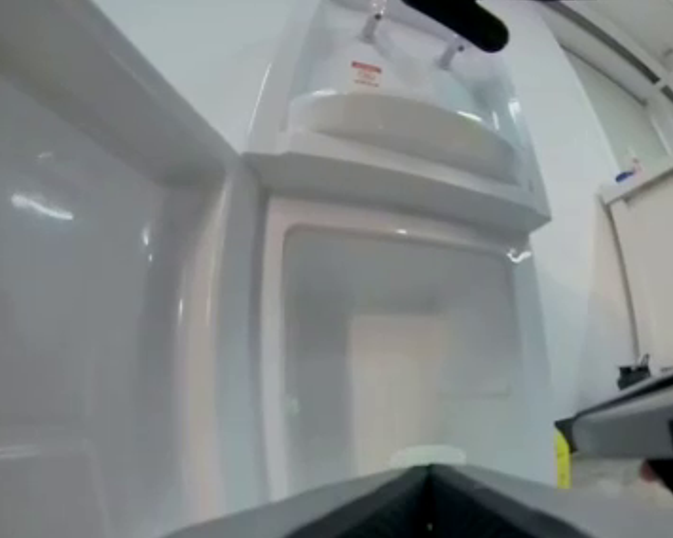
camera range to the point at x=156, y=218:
6.8 inches.
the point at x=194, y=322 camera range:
6.3 inches.
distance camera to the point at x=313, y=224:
9.5 inches.
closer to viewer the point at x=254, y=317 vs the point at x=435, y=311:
The point at x=254, y=317.
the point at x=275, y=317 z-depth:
8.2 inches.
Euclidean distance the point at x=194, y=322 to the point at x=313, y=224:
4.7 inches.
